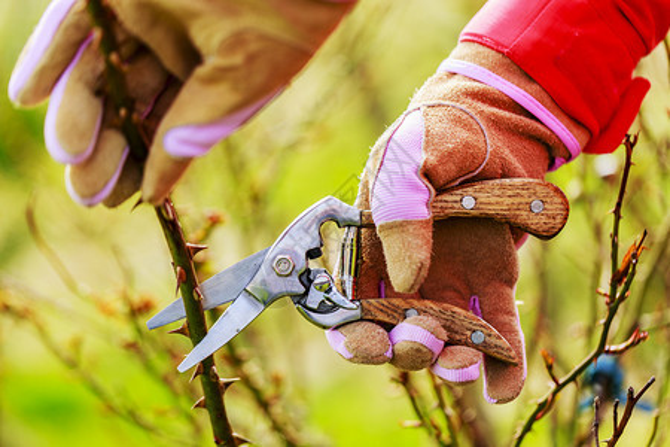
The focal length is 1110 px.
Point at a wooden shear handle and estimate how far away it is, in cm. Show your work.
Location: (503, 204)
Opposite edges: (362, 212), (569, 206)
Apparent size = √((569 − 362)² + (212 − 206)²) = 207 px
Physical size ≈ 8.9 cm
Distance = focal length × physical size ÷ apparent size = 1110 × 8.9 ÷ 207 = 47.7 cm
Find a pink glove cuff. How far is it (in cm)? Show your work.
Location: (520, 100)
Opposite edges: (444, 60), (579, 148)
Apparent size = √((579 − 444)² + (148 − 60)²) = 161 px
Physical size ≈ 7.2 cm
Distance = focal length × physical size ÷ apparent size = 1110 × 7.2 ÷ 161 = 49.6 cm
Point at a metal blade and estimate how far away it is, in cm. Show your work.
Location: (215, 289)
Opposite edges: (149, 328), (268, 249)
Apparent size = √((268 − 149)² + (328 − 249)²) = 143 px
Physical size ≈ 6.2 cm
Distance = focal length × physical size ÷ apparent size = 1110 × 6.2 ÷ 143 = 48.1 cm
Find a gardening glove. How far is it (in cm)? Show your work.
Location: (453, 246)
Opposite edges: (417, 368), (492, 52)
Apparent size = √((492 − 417)² + (368 − 52)²) = 325 px
Physical size ≈ 13.9 cm
Distance = focal length × physical size ÷ apparent size = 1110 × 13.9 ÷ 325 = 47.5 cm
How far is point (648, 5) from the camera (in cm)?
50.5
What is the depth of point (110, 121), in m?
0.428
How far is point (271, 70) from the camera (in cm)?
41.1
